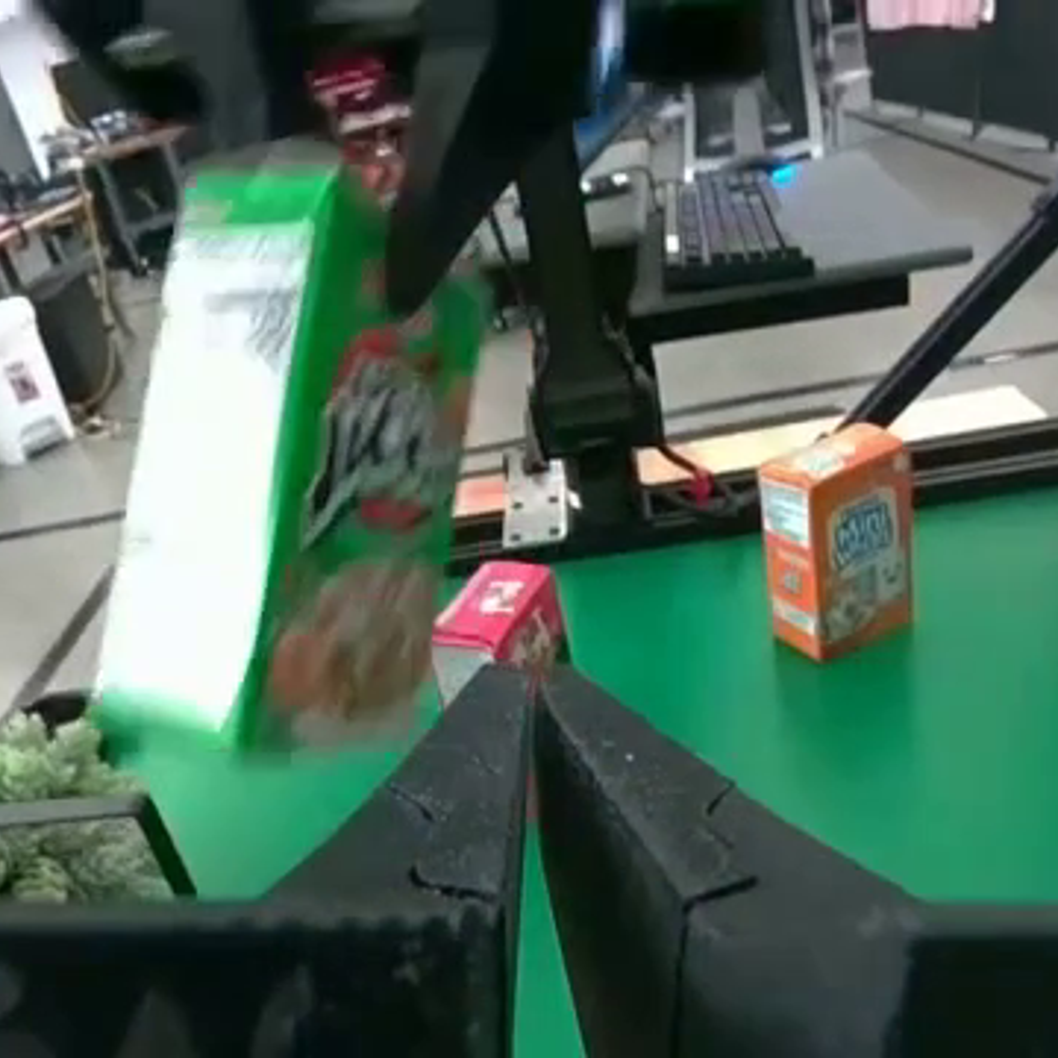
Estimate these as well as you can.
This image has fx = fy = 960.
Pick the green cereal box at <286, 539> as your reference: is the plant at <63, 862> to the left or to the right in the frame? left
In camera terms, the target is the green cereal box at <286, 539>: what left/right, up/down and forward/back move should the orange box at <833, 486> make to get there? Answer in mm. A rough figure will do. Count right and down and forward as positive. (-244, 29, -344)
Is the plant at <63, 862> a place that the green cereal box at <286, 539> reaches by moving closer to the camera or farther from the camera? farther
From what you can see, is the orange box at <833, 486> narrow enough to fit between fingers opened to 40 millimeters? (yes/no) no
